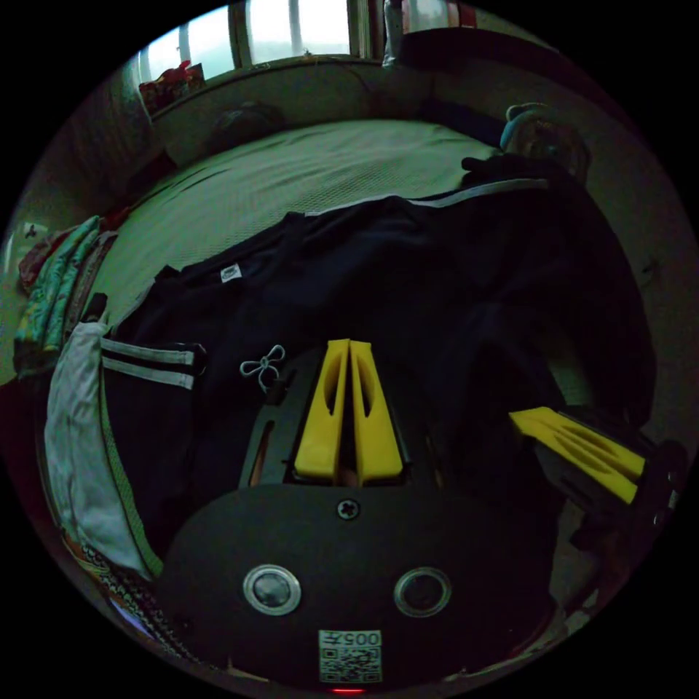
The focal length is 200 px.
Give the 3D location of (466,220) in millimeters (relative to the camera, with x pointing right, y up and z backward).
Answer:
(163, 192, -229)

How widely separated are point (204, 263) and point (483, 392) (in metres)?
0.42

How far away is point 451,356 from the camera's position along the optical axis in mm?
197

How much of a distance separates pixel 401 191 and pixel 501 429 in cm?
43.6

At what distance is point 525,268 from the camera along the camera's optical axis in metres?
0.19

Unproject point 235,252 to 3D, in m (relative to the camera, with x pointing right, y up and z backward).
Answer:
(-0.183, 0.160, -0.263)

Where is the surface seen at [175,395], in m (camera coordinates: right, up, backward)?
(-0.210, -0.048, -0.184)

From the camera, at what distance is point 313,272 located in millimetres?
239

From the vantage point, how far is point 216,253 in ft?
0.89

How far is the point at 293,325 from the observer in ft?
0.69

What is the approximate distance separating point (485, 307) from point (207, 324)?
0.35m

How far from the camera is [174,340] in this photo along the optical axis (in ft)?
0.69

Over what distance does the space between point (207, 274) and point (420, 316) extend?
30.7 centimetres

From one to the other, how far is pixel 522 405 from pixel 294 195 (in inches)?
19.93

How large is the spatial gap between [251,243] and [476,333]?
0.34m

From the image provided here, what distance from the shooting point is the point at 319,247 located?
0.25 m

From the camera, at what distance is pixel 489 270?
0.712 ft

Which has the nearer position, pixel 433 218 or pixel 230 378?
pixel 230 378

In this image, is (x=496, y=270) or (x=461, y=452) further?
(x=496, y=270)

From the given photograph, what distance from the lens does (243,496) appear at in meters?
0.05

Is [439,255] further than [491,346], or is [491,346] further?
[439,255]
